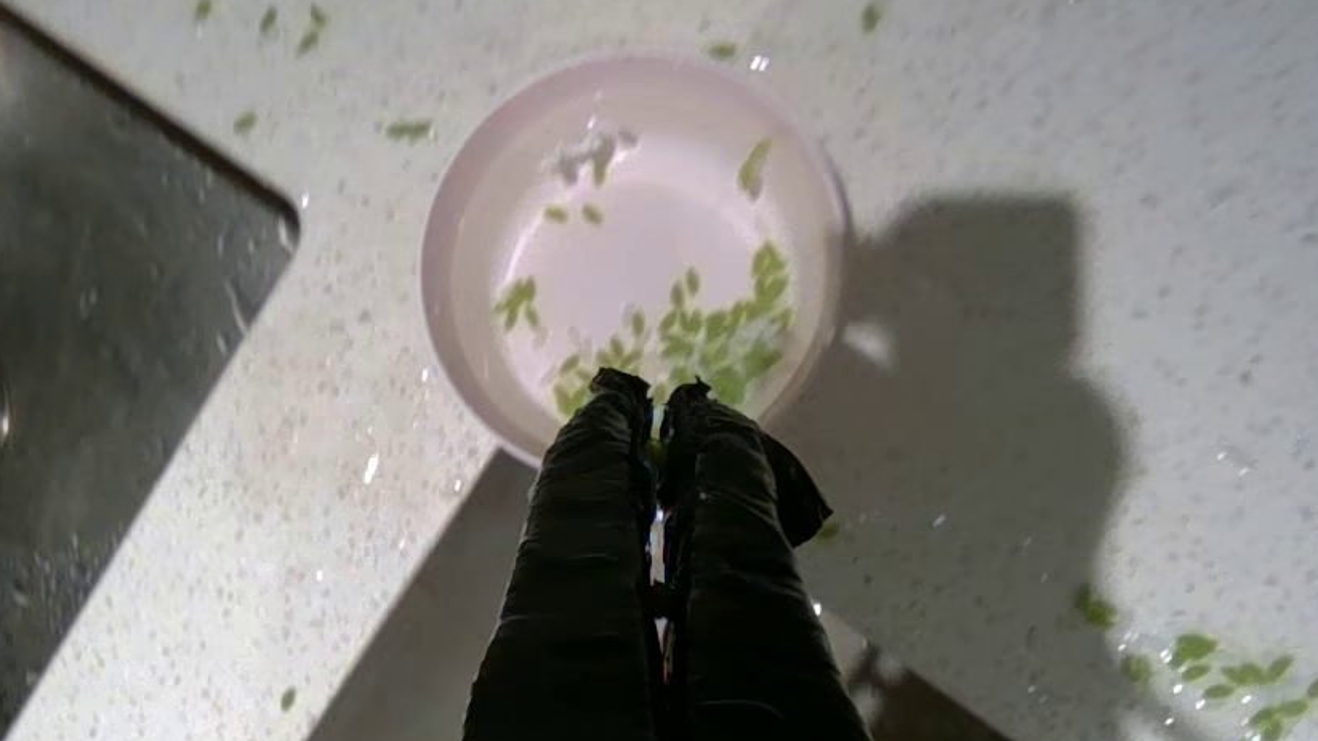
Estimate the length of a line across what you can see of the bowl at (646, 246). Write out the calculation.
Physical size ≈ 13.6 cm
Opposite edges: (423, 284), (846, 213)
Size in the image = sqrt((846 - 423)^2 + (284 - 213)^2) = 429 px
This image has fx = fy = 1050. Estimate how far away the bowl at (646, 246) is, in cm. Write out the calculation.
Distance from the camera = focal length * physical size / size in the image = 1050 * 13.6 / 429 = 33.3 cm
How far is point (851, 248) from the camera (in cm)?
31.9
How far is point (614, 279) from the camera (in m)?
0.337
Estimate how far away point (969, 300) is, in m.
0.316
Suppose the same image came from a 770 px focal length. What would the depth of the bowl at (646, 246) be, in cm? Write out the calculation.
Distance from the camera = focal length * physical size / size in the image = 770 * 13.6 / 429 = 24.4 cm
